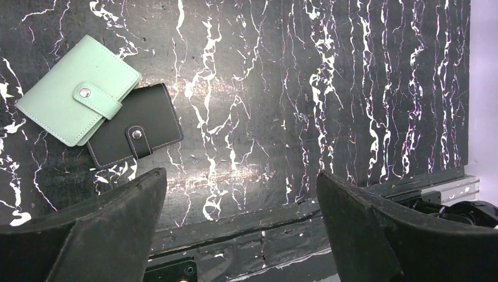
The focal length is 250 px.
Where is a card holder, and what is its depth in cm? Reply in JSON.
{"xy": [142, 129], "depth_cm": 29.5}
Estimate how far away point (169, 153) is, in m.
0.335
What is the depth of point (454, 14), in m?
0.618
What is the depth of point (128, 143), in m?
0.293
